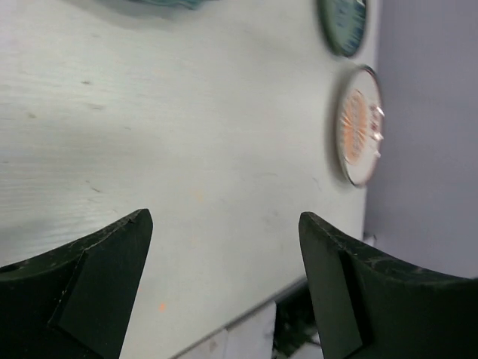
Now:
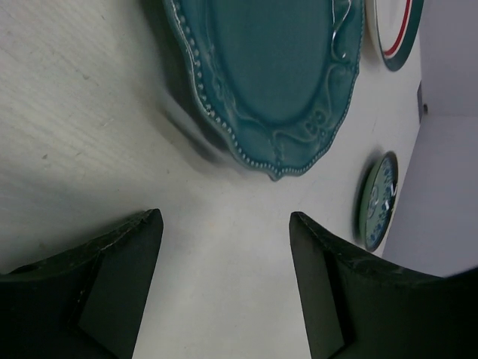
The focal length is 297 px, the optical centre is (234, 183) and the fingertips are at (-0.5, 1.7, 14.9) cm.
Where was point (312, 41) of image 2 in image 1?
out of view
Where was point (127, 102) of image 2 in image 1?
out of view
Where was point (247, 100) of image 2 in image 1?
out of view
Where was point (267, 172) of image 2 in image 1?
[178, 2]
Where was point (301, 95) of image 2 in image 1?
out of view
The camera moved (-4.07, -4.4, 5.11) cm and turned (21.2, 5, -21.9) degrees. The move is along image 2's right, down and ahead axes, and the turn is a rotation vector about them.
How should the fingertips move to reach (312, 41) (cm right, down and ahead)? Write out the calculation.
Match in image 1: out of view, so can't triangulate
Estimated depth ≈ 22.5 cm
Right of the camera ≈ 6.0 cm
Down from the camera ≈ -10.9 cm
Offset = (right, down, depth) - fingertips = (6.0, -10.9, 22.5) - (-0.5, 1.7, 14.9) = (6.5, -12.6, 7.6) cm
Between the fingers? no
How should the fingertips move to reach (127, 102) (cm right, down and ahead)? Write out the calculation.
Match in image 1: out of view, so can't triangulate
Estimated depth ≈ 13.0 cm
Right of the camera = (x - centre x) × depth / focal length = (127 - 234) × 13.0 / 297 = -4.7 cm
Down from the camera = (y - centre y) × depth / focal length = (102 - 183) × 13.0 / 297 = -3.5 cm
Offset = (right, down, depth) - fingertips = (-4.7, -3.5, 13.0) - (-0.5, 1.7, 14.9) = (-4.2, -5.2, -1.9) cm
Between the fingers? no
